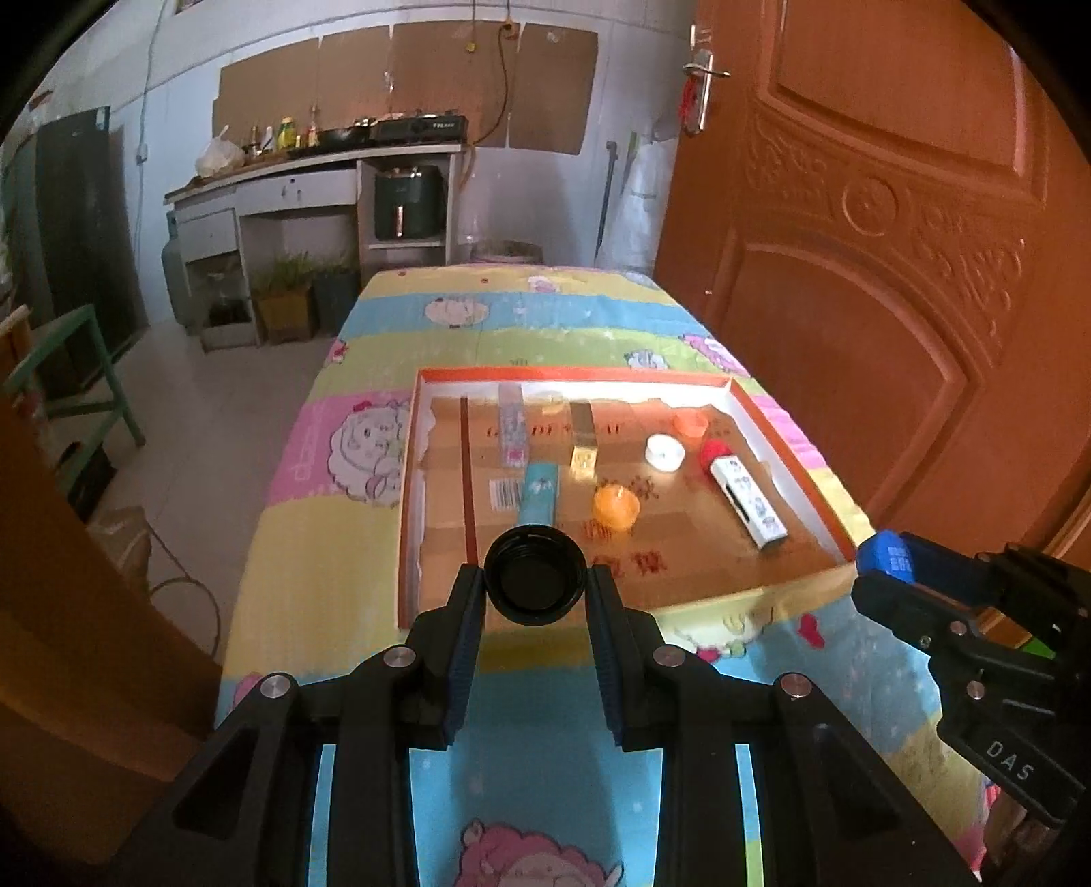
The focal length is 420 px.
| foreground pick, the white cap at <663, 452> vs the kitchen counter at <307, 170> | the white cap |
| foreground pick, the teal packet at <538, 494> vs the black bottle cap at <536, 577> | the black bottle cap |
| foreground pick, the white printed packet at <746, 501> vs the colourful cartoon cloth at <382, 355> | the white printed packet |
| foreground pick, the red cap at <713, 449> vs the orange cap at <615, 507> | the orange cap |
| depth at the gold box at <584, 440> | 30.4cm |
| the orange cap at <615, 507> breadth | 3.1cm |
